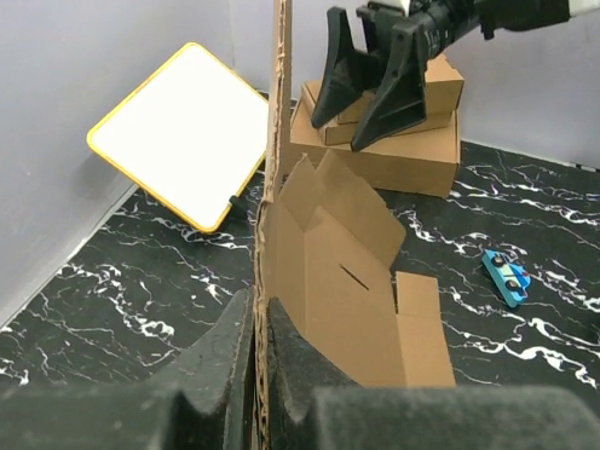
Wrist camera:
After a left-right mirror of this image, would the part of the box at (411, 162) sit in the left or right half?

left

Is it false that the cardboard at (444, 80) sits right of the photo's centre?

no

If you covered the half of the photo that doesn't show the white board at (185, 136), which half would stay visible, left or right?

left

